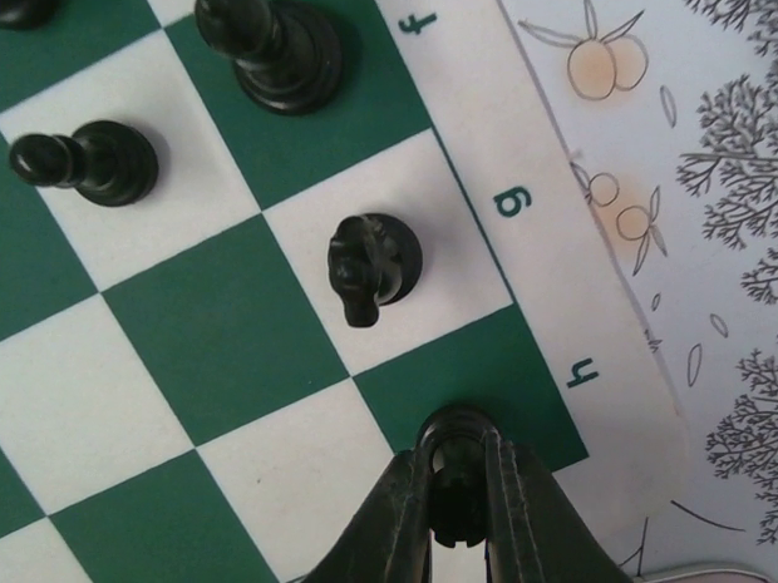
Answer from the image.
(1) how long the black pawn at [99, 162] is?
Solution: 22 mm
